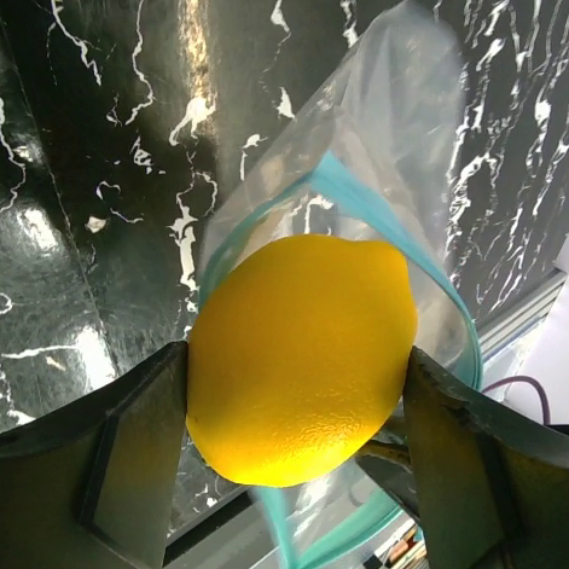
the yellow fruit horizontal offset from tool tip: right by 0.1 centimeters
